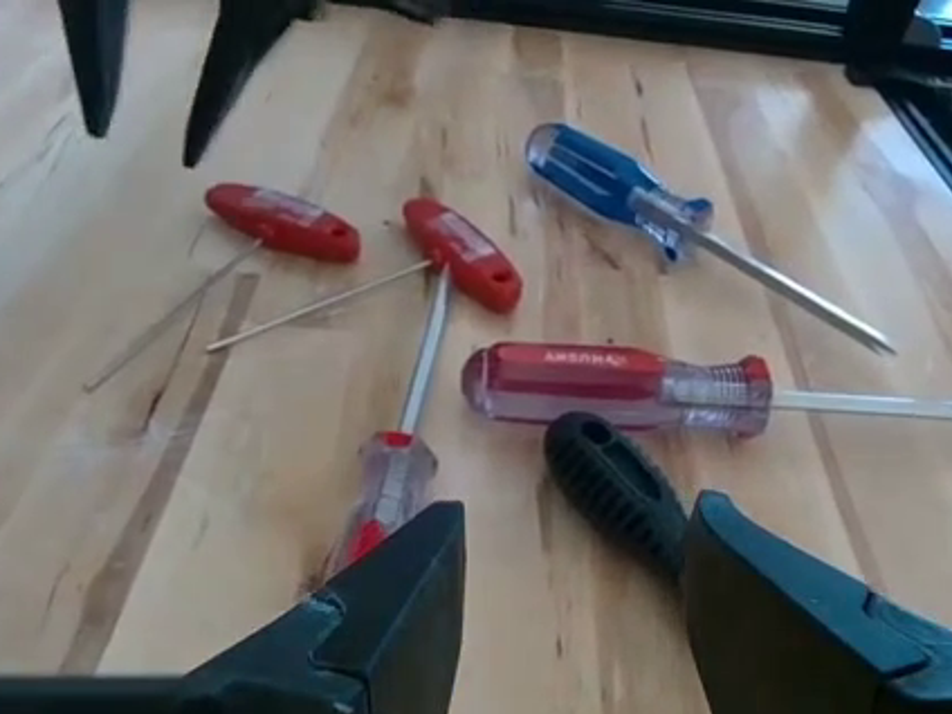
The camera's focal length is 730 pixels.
Estimate from the photo: is the red handle at (297, 227) within 50 centimetres of the gripper's fingertips in a straight line? Answer in JSON.
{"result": true}
Using the blue handle at (591, 171) as the origin, is the black handle at (618, 490) up or down along the image's vertical axis? Answer in JSON.
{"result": "down"}
Moving the red handle at (297, 227) toward the black handle at (618, 490): is that a move to the left or to the right in this view? Answer in JSON.
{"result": "right"}
Would you say the blue handle at (591, 171) is to the right of my fingertips? Answer in JSON.
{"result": true}
Is the blue handle at (591, 171) at a smaller or larger distance from the camera than the black handle at (618, 490)? Say closer or farther. Answer in JSON.
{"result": "farther"}
